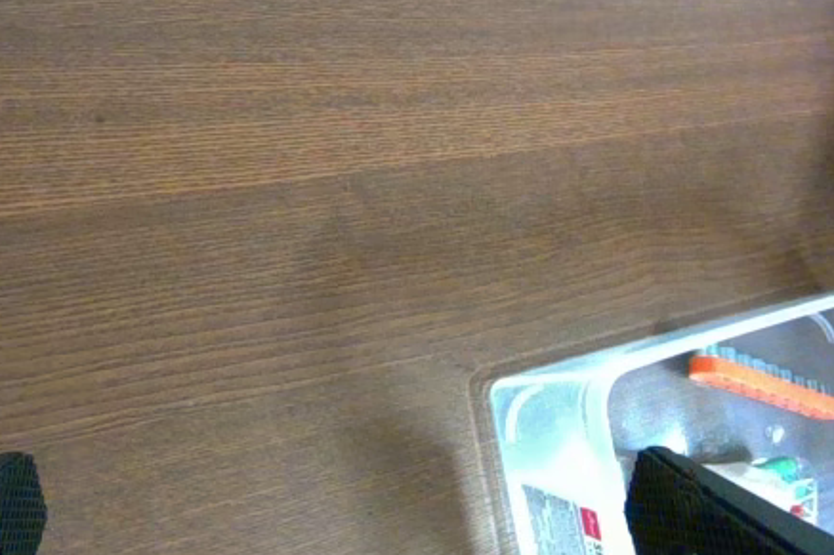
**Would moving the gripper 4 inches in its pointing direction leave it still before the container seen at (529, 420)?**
Yes

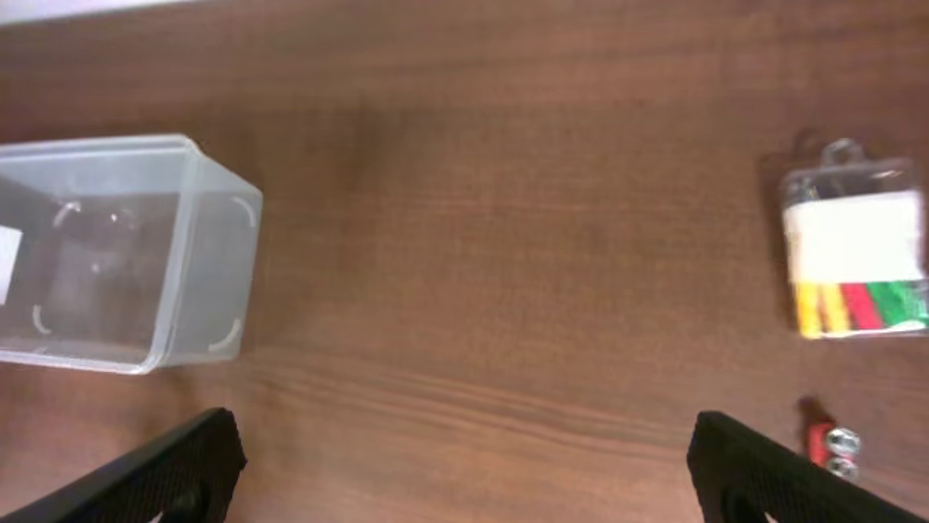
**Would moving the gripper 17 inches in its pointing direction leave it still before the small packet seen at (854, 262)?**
No

